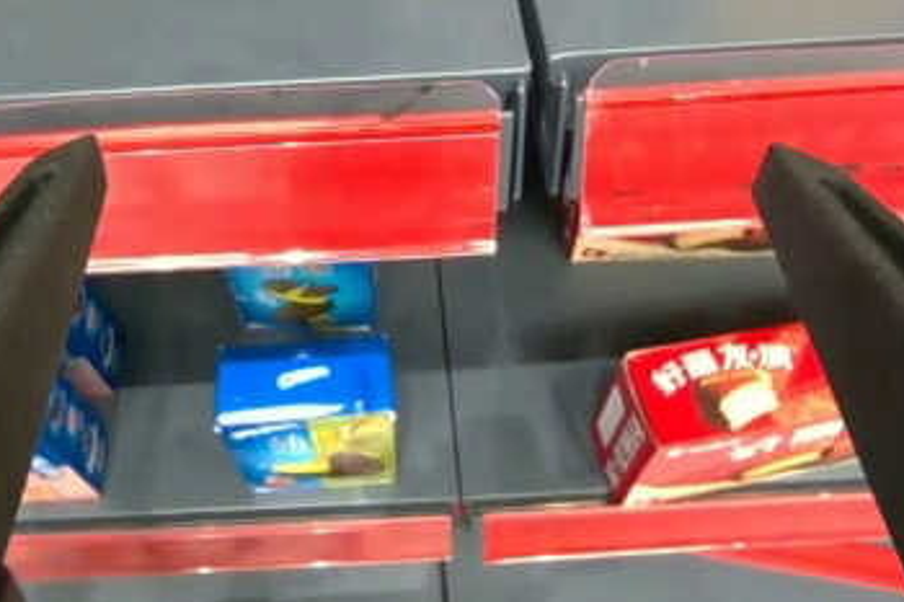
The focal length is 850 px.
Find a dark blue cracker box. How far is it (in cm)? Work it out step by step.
Pixel: (303, 391)
Edges: (215, 422), (392, 408)
Size in pixels = sqrt((392 - 215)^2 + (422 - 408)^2) = 178 px
Actual size: about 9.5 cm
Depth = focal length * actual size / size in pixels = 850 * 9.5 / 178 = 45.4 cm
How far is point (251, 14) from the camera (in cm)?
22.0
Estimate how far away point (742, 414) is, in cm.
46.2
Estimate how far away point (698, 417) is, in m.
0.463
